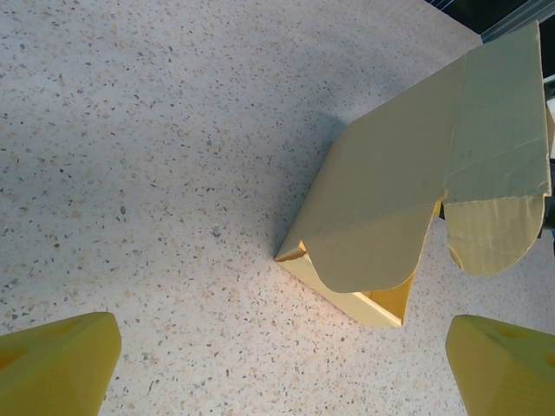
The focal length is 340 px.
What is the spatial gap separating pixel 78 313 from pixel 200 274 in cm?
7.4

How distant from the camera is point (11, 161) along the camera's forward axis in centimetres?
18.9

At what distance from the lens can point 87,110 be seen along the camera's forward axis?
221mm

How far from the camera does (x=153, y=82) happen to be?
0.831 feet

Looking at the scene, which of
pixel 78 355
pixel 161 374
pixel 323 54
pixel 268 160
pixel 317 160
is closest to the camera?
pixel 78 355

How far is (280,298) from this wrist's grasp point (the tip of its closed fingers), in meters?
0.168

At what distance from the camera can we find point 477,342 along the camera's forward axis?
8.0 centimetres

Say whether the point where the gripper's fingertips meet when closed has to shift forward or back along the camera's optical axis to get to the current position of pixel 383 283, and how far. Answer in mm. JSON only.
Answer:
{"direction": "forward", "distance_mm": 80}

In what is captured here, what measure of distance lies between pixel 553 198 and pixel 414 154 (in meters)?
0.138

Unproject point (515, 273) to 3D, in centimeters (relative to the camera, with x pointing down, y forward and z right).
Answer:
(9.4, 47.8, 34.1)

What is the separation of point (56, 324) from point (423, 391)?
0.328m

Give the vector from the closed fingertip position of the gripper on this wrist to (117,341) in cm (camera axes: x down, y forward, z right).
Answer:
(0.3, 0.0, -4.6)

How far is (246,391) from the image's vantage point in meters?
0.222

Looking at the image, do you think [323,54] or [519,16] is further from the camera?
[519,16]

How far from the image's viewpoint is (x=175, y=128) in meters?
0.252

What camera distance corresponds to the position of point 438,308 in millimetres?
358

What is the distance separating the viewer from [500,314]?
423mm

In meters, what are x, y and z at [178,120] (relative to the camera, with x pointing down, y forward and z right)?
(-0.066, 0.255, -0.075)

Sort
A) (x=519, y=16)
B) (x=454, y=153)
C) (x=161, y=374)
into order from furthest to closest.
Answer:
1. (x=519, y=16)
2. (x=161, y=374)
3. (x=454, y=153)

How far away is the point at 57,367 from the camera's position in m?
0.069

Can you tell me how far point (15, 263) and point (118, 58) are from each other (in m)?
0.155

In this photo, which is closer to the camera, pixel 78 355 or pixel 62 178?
pixel 78 355

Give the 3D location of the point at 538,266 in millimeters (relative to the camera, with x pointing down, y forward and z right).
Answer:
(93, 526, 411)

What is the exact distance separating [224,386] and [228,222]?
4.35 inches

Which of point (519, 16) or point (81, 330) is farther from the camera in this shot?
point (519, 16)

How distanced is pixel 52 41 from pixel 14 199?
0.369 ft

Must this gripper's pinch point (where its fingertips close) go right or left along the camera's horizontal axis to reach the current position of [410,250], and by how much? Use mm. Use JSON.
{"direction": "right", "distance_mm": 63}
